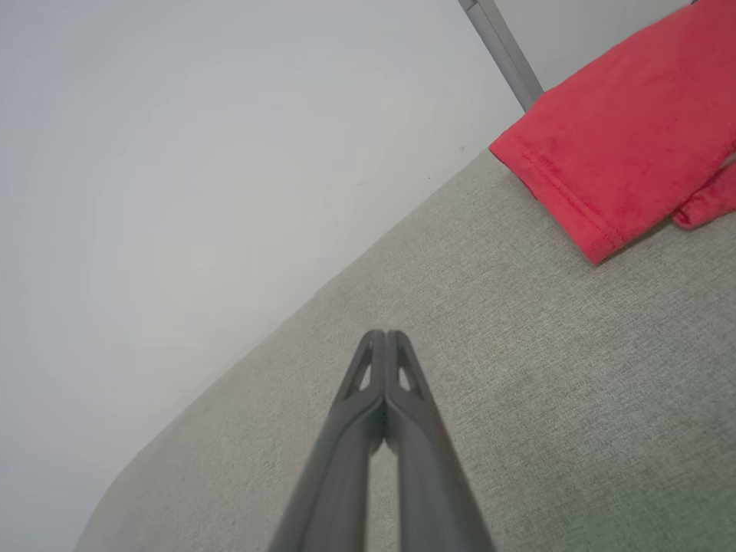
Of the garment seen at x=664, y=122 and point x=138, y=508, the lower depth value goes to the garment seen at x=664, y=122.
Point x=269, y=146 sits 22.0 inches from the camera.
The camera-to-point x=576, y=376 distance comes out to 6.6 inches.
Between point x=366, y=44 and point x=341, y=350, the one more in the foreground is point x=341, y=350.
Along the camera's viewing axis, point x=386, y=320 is 11.6 inches out.
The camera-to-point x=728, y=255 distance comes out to 6.1 inches.
